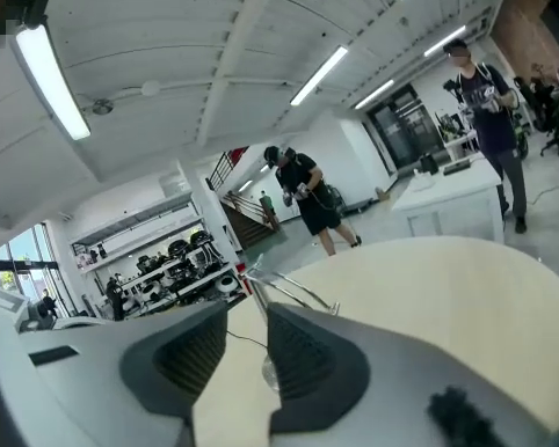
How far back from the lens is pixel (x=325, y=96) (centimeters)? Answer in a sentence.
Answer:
Pixel (x=325, y=96) has a depth from the camera of 366.2 cm.
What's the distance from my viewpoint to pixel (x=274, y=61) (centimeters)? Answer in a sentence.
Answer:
The camera sees pixel (x=274, y=61) at a depth of 195.1 cm.
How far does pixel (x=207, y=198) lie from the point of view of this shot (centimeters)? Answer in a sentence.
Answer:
In camera coordinates, pixel (x=207, y=198) has a depth of 285.5 cm.
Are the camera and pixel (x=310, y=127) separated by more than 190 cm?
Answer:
yes
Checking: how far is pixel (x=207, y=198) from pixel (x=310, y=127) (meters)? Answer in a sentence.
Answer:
Measured point to point, pixel (x=207, y=198) and pixel (x=310, y=127) are 3.697 m apart.
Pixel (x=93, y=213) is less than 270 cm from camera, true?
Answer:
no
